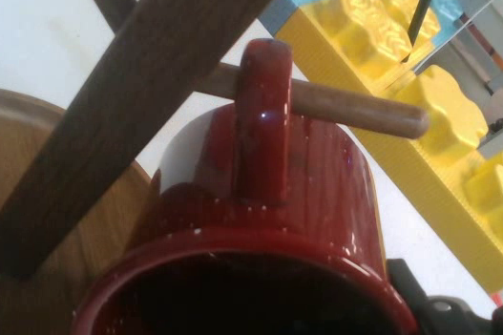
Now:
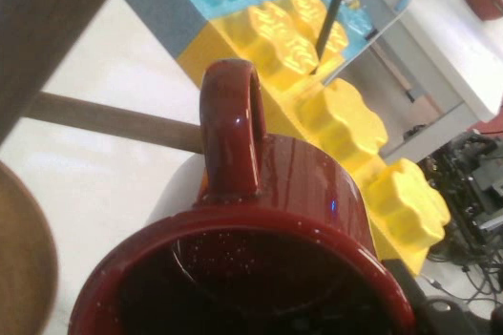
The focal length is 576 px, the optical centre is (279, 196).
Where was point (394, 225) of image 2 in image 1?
[497, 223]
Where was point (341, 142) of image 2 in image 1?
[439, 133]
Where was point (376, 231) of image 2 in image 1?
[477, 229]
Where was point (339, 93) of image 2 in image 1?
[436, 80]
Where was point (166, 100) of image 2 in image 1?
hidden
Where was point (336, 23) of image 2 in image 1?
[429, 8]
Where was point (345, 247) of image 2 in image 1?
moved
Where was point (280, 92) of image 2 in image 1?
[372, 80]
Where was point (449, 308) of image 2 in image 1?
on the gripper
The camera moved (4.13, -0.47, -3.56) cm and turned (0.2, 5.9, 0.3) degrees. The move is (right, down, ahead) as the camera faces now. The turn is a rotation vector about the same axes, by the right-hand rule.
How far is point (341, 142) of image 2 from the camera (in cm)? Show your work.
Match in image 1: (439, 133)
Lens distortion: small
With the camera's turn undone = (439, 133) rotated by (-0.2, -5.9, -0.3) degrees = (376, 136)
Disparity in x = 376 - 341 = 35 px
Pixels from centre = 376 - 279 = 97 px
Depth = (focal length * move right - pixels from centre * move ahead) / disparity = (576 * 4.13 - 97 * (-3.56)) / 35 = (2378.88 - (-345.32)) / 35 = 2724.2 / 35 = 77.8 cm
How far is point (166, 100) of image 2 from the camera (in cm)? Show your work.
Match in image 1: hidden, so can't triangulate
Depth by eye: about 47.1 cm
